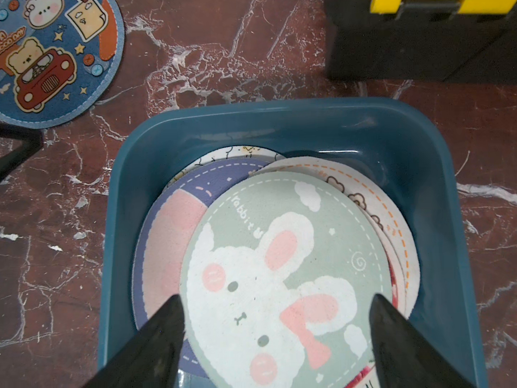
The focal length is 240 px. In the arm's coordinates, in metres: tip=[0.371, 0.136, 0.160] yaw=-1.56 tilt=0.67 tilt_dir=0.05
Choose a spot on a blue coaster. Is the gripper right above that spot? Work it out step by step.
Blue coaster: pixel (48, 44)
Spot straight below the gripper: (280, 260)
Error right in the picture ≈ -0.270 m
Error up in the picture ≈ 0.217 m
Picture right, in the arm's axes = (cos(yaw), sin(yaw)) = (cos(-1.56), sin(-1.56)) = (0.011, -1.000)
Picture up, in the arm's axes = (-sin(yaw), cos(yaw)) = (1.000, 0.011)
Move = error right * picture right + error up * picture up = -0.270 * (0.011, -1.000) + 0.217 * (1.000, 0.011) = (0.214, 0.272) m
New position = tip + move = (0.371, 0.136) + (0.214, 0.272) = (0.585, 0.408) m
Length of the move = sqrt(0.214^2 + 0.272^2) = 0.346 m
Lined up (within 0.02 m)? 0.346 >= 0.02, so no
